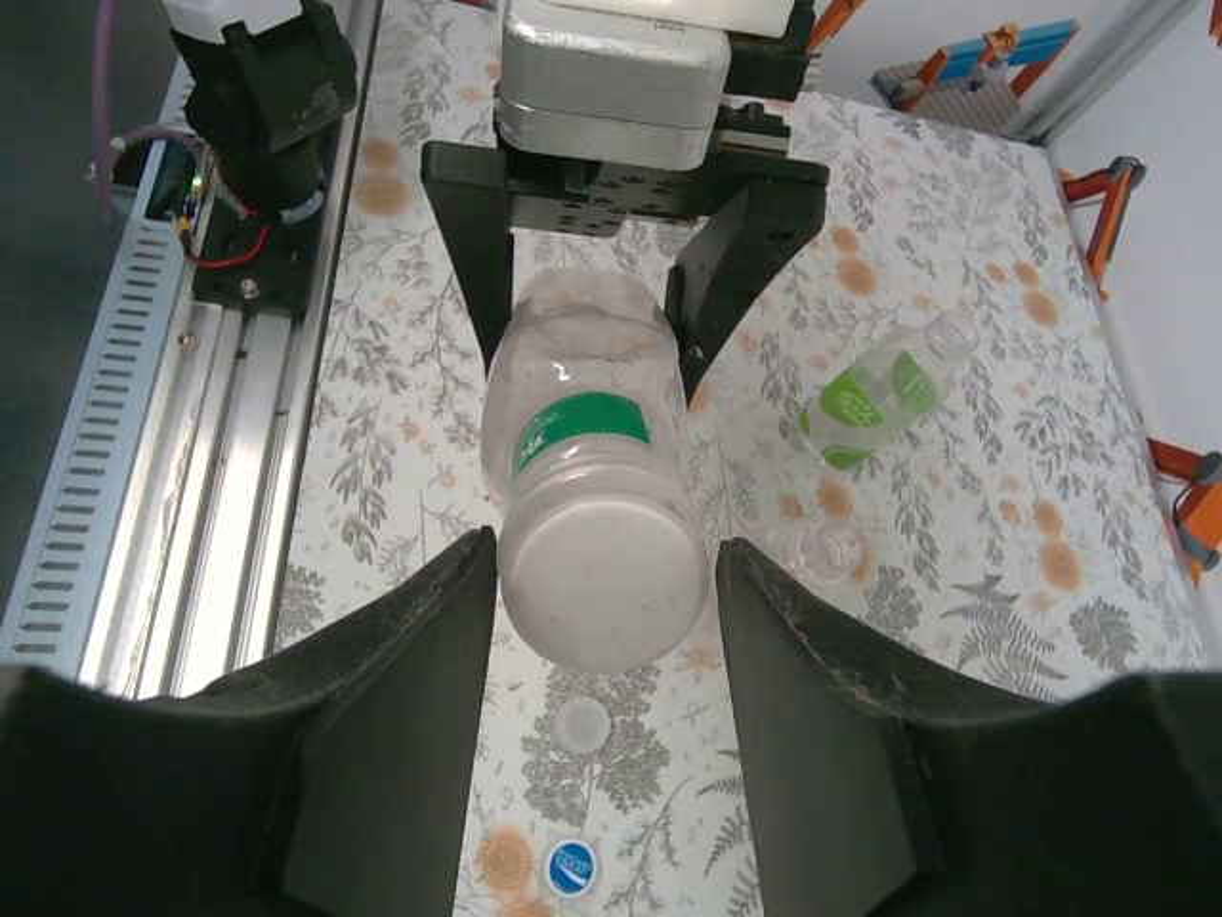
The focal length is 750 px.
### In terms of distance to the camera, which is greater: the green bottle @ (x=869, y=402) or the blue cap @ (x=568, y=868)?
The green bottle

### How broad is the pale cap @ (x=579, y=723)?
3.3 centimeters

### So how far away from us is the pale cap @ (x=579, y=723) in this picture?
44.0 centimeters

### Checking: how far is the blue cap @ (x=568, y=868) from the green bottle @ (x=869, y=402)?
33.2 centimeters

